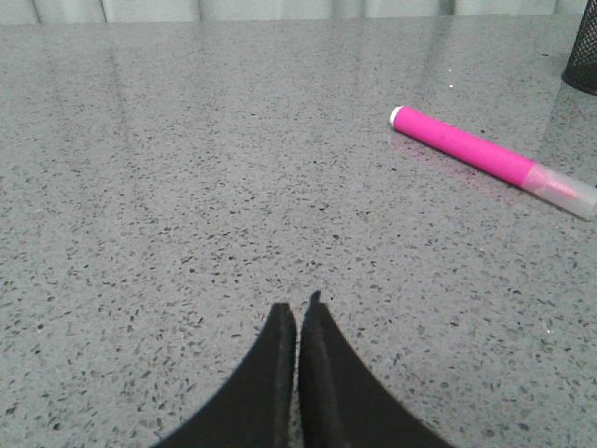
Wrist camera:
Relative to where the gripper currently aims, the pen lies 5 in right and 0 in up.
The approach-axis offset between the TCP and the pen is 5 in.
